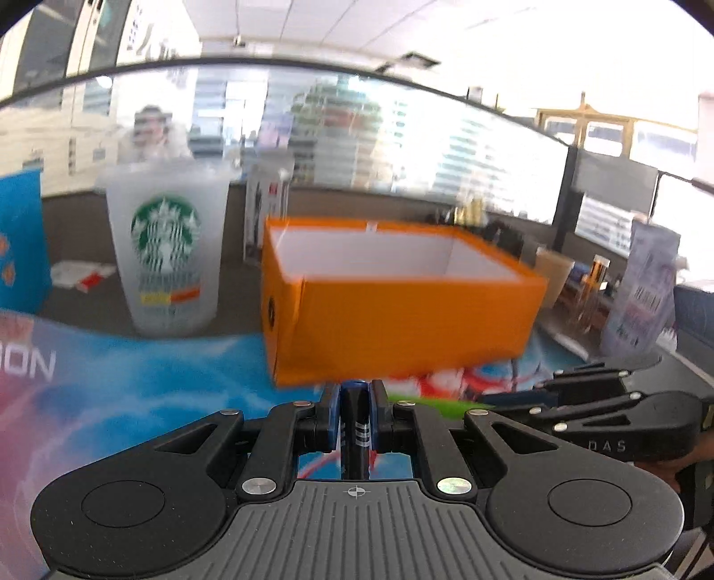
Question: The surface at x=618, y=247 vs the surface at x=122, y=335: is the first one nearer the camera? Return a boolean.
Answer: False

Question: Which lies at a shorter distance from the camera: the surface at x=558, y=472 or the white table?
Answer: White table not visible

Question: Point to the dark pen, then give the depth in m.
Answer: x=357, y=428, 0.116 m

